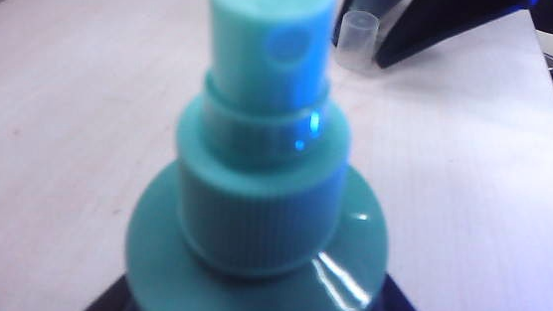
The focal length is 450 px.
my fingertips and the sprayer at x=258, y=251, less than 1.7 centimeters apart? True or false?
False
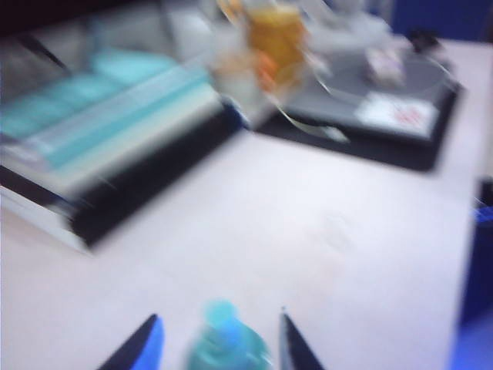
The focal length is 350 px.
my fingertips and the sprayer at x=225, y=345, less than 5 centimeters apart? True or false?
False
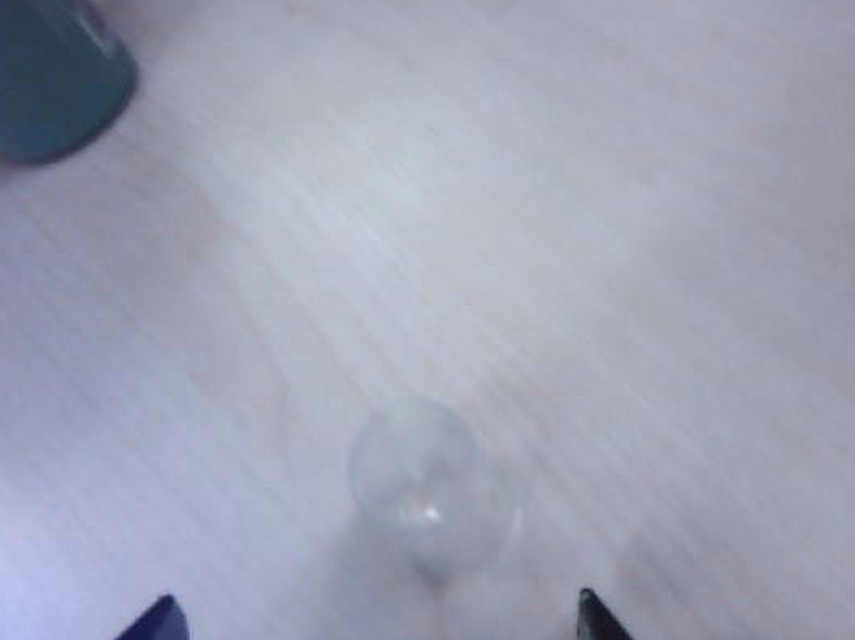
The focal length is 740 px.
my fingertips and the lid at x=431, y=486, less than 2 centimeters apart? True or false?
False
